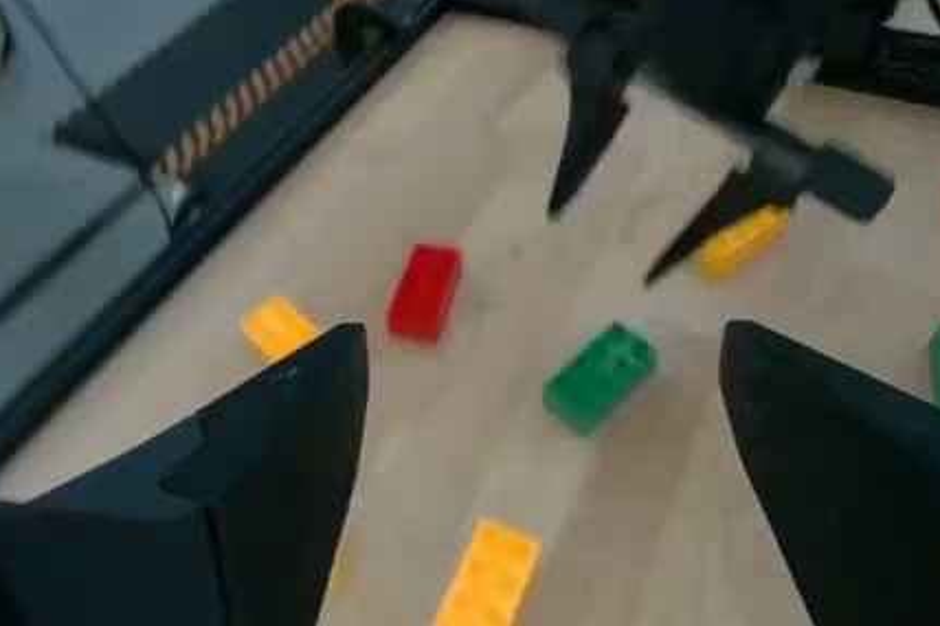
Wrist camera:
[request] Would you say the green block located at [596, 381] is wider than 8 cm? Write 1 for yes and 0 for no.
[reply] 0
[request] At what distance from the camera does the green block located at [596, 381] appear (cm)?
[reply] 39.8 cm
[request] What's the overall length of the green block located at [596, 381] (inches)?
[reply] 2.6 in
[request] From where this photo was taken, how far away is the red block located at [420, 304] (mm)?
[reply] 446 mm
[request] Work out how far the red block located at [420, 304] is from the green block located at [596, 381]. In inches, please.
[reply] 4.7 in
